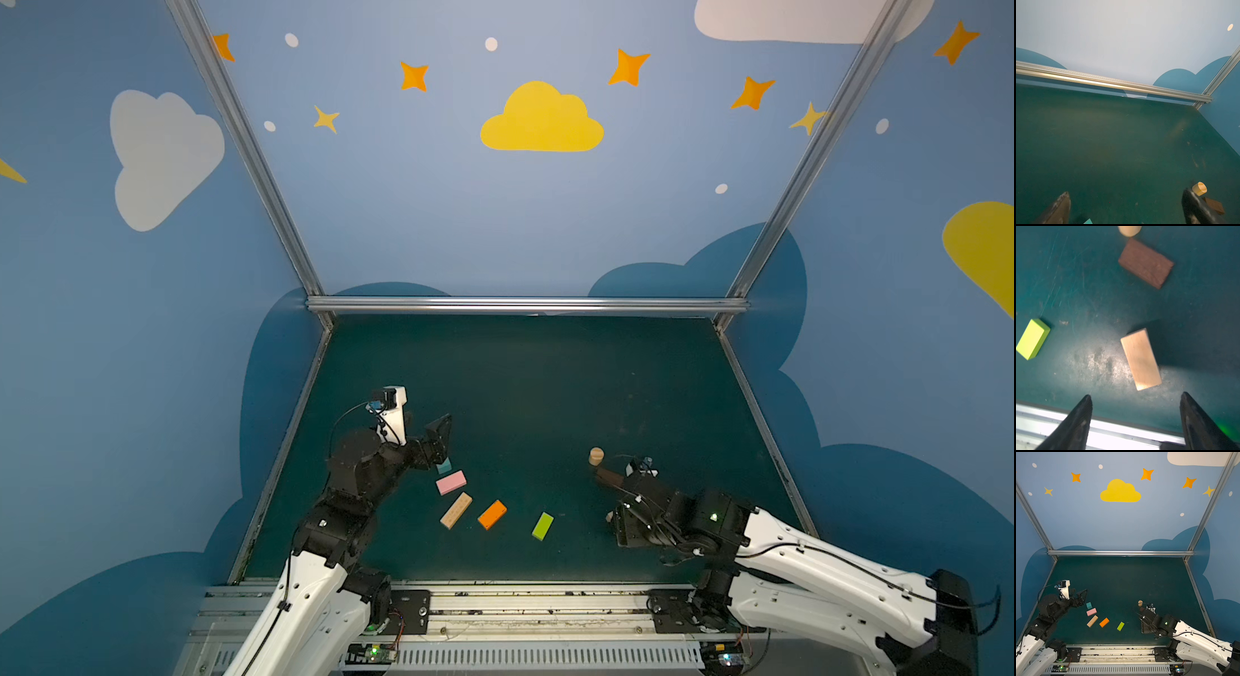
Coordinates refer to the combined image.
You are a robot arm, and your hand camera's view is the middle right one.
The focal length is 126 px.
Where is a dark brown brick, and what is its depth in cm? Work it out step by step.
Location: (1145, 262)
Opposite edges: (1123, 250), (1167, 276)
Size in pixels = √((1167 − 1123)² + (276 − 250)²) = 51 px
Physical size ≈ 5.9 cm
Distance from the camera = focal length × physical size ÷ size in pixels = 126 × 5.9 ÷ 51 = 14.6 cm
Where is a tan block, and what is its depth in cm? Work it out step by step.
Location: (1141, 359)
Opposite edges: (1132, 333), (1150, 387)
Size in pixels = √((1150 − 1132)² + (387 − 333)²) = 57 px
Physical size ≈ 6.1 cm
Distance from the camera = focal length × physical size ÷ size in pixels = 126 × 6.1 ÷ 57 = 13.5 cm
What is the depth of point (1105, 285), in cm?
17.0
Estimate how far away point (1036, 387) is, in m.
0.197
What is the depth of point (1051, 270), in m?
0.178
